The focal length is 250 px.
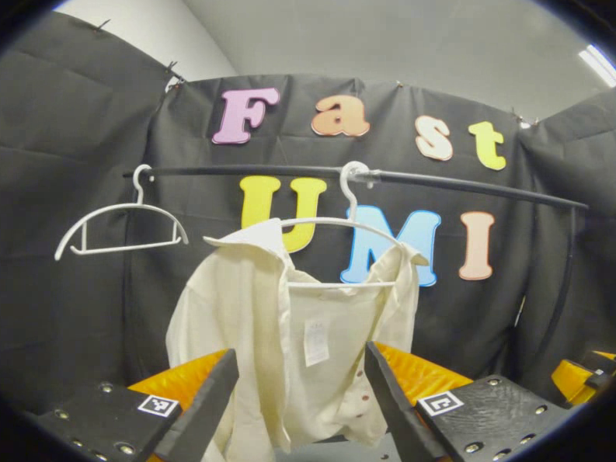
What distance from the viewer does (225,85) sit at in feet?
3.34

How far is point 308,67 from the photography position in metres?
2.08

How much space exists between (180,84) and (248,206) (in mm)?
961

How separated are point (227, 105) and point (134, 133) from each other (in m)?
0.48

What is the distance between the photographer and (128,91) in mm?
775

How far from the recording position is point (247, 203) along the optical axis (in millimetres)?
953

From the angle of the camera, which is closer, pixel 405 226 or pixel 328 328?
pixel 328 328

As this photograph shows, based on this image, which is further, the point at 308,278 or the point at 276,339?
the point at 308,278

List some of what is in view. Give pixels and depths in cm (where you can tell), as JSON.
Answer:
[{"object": "black rail", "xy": [463, 185]}, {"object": "cream shirt", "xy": [299, 331], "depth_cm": 38.9}, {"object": "white hanger", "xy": [349, 222]}]

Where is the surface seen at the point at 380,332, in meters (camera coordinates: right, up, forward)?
(0.139, -0.220, 0.424)

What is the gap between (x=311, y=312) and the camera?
399 millimetres

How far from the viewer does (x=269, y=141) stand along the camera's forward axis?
98.7 cm

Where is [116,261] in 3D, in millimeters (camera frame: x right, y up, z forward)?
(-831, -155, 838)

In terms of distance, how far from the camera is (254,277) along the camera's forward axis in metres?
0.28

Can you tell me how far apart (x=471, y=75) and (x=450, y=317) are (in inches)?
97.07

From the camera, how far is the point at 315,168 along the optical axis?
1.273ft

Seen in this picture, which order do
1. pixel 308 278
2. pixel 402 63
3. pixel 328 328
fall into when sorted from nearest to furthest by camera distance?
pixel 308 278, pixel 328 328, pixel 402 63

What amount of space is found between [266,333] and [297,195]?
0.73m
